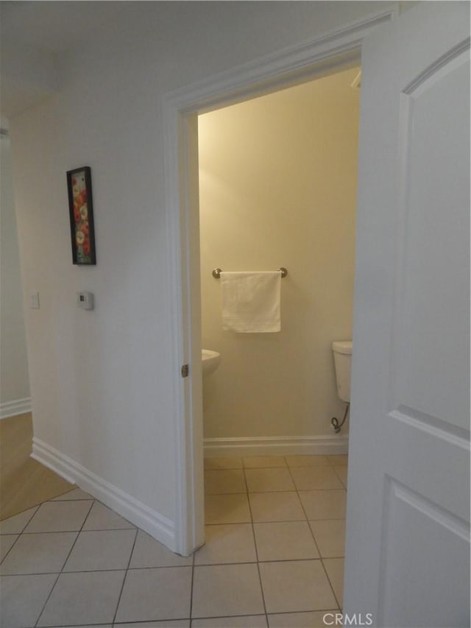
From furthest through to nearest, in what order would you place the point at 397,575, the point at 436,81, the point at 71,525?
the point at 71,525, the point at 397,575, the point at 436,81

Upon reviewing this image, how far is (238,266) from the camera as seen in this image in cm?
240

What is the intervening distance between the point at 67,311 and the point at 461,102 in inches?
79.5

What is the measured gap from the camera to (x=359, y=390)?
104 centimetres

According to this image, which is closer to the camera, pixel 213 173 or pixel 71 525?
pixel 71 525

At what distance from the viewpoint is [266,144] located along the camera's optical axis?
2.31 meters

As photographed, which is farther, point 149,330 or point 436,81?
point 149,330

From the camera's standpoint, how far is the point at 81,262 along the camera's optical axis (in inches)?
76.6

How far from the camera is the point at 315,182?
2.34 metres

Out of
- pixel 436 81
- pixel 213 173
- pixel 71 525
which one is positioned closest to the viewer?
pixel 436 81

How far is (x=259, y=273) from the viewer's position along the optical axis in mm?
2295

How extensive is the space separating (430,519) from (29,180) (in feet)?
8.41

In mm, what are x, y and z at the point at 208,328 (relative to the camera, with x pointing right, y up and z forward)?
(-179, -98, 2461)

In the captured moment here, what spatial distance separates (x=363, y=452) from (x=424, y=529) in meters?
0.22

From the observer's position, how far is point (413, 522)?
0.94 metres

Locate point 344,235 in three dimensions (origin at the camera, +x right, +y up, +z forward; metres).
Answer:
(0.70, 0.50, 2.39)

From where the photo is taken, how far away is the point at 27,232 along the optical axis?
2334mm

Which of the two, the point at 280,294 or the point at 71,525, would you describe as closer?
the point at 71,525

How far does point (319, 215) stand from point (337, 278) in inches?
16.7

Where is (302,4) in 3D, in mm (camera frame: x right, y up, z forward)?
(197, 917, 1096)

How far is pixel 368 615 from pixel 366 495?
360 millimetres

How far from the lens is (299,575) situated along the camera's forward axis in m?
1.55

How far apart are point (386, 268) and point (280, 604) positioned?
4.38 feet
